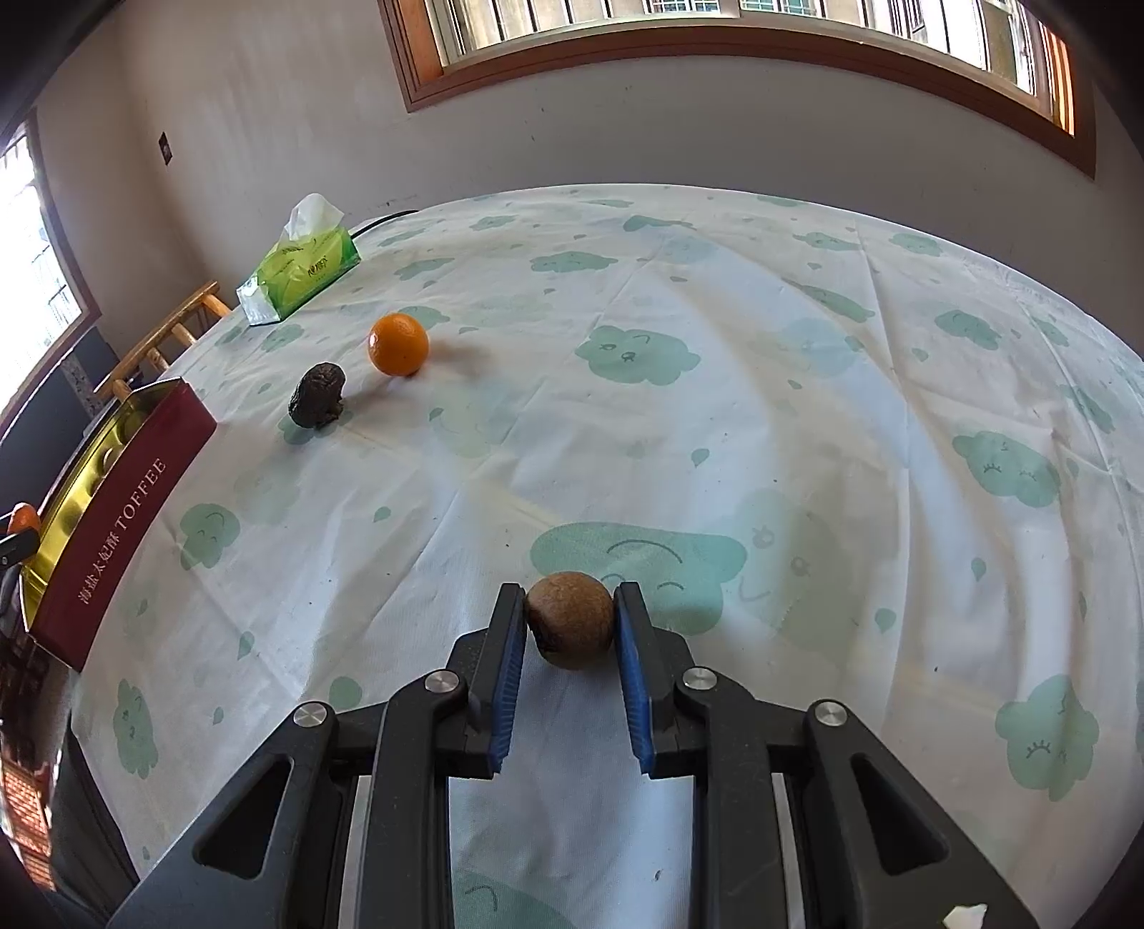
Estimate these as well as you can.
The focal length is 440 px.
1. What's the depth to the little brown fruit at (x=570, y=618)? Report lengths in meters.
0.107 meters
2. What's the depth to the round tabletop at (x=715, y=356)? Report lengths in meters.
0.195 meters
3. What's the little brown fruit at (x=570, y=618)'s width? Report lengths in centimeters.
2.2 centimeters
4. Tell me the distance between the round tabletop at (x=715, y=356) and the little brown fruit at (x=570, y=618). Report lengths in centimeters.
14.6 centimeters
